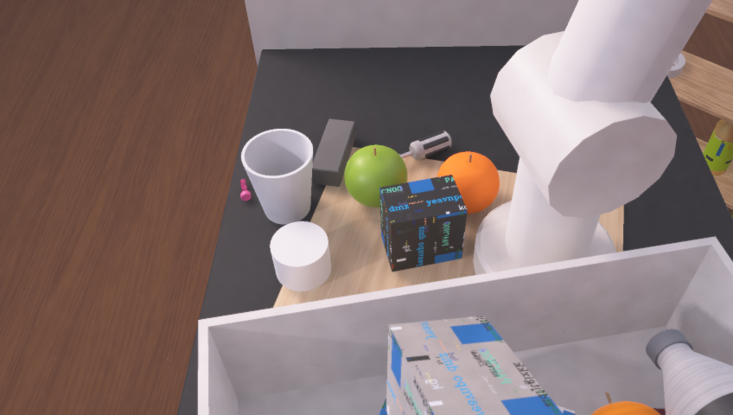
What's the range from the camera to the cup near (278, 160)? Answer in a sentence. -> The depth is 70.3 centimetres.
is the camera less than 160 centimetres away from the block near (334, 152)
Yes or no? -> yes
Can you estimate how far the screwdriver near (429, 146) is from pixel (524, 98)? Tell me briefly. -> Roughly 24.9 centimetres.
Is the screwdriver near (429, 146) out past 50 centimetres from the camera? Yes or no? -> yes
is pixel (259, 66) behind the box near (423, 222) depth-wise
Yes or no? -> yes
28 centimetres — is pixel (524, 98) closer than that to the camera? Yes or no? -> no
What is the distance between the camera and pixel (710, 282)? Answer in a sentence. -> Pixel (710, 282) sits about 51.6 centimetres away.
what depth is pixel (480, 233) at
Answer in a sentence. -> I'd estimate 63.5 centimetres.
